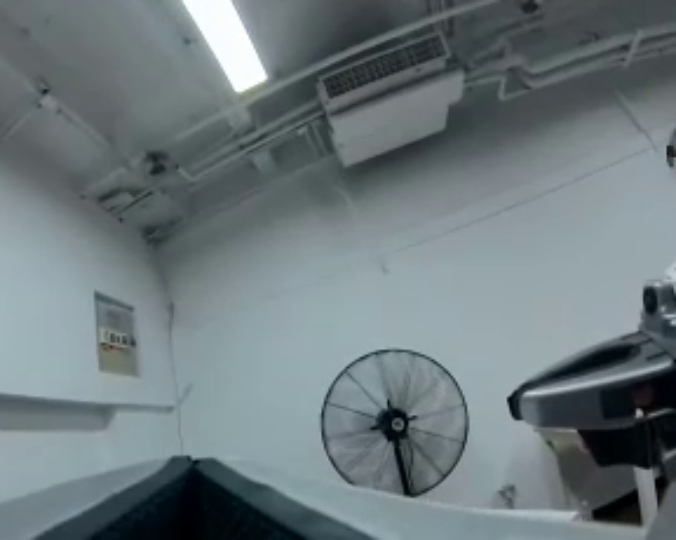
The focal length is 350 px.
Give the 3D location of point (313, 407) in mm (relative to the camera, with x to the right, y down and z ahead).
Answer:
(-138, 1000, 2532)

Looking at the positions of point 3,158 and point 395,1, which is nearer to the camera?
point 3,158

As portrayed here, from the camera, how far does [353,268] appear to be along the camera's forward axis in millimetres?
2853

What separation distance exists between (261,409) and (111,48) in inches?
108.17

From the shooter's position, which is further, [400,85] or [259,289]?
[259,289]

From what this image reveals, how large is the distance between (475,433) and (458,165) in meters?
2.021

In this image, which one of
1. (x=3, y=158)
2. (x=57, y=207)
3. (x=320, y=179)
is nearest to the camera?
(x=3, y=158)

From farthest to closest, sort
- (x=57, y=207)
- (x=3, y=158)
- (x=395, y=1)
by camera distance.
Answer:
(x=395, y=1), (x=57, y=207), (x=3, y=158)

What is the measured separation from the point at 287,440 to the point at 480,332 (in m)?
1.568

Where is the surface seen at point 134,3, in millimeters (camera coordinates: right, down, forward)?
(-1002, -1582, 1520)

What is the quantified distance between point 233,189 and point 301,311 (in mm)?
1342

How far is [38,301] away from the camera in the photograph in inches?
56.92

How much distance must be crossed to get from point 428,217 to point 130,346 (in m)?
2.507

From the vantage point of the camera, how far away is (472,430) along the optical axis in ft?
7.905

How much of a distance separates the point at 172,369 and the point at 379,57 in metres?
2.856

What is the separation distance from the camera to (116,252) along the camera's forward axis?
240.3cm

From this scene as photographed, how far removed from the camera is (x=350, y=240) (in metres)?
2.927

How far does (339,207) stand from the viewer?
303.5cm

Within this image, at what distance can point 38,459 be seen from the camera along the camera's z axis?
1.221 m

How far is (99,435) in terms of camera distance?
68.66 inches

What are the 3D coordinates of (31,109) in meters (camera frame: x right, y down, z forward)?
(-1.593, -0.963, 1.352)

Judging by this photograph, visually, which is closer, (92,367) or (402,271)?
(92,367)

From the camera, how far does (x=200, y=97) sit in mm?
2312
